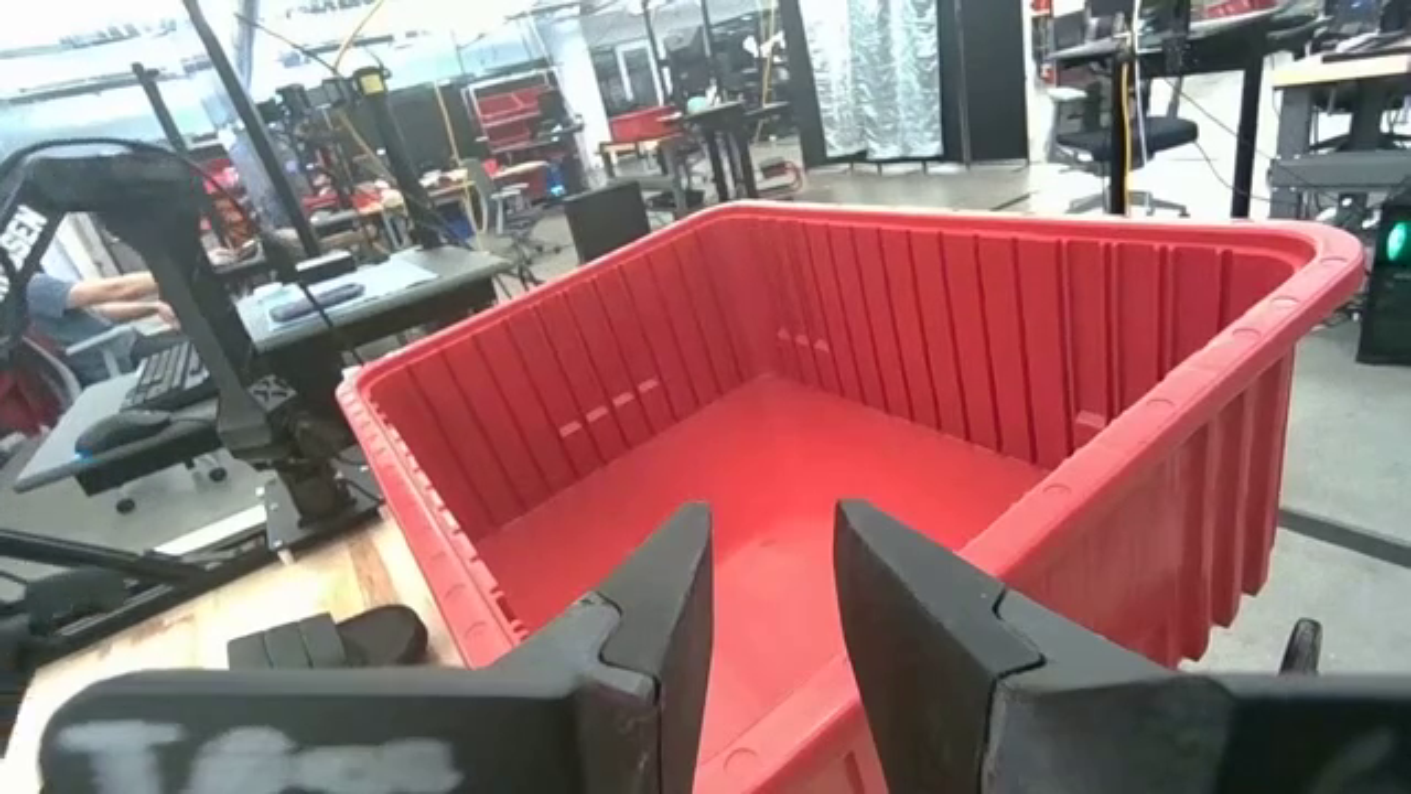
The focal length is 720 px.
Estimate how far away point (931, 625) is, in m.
0.071
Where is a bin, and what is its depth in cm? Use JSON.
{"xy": [927, 420], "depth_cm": 64.8}
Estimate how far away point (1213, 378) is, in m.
0.277
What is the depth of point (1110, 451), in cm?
25.6
